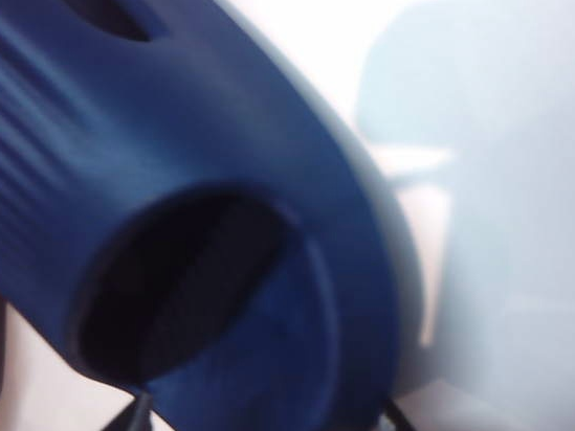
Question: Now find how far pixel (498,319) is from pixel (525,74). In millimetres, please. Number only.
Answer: 48

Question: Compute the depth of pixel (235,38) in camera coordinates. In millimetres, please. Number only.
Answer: 109

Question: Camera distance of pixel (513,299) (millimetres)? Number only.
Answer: 93

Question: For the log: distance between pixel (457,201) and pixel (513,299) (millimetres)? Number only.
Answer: 22

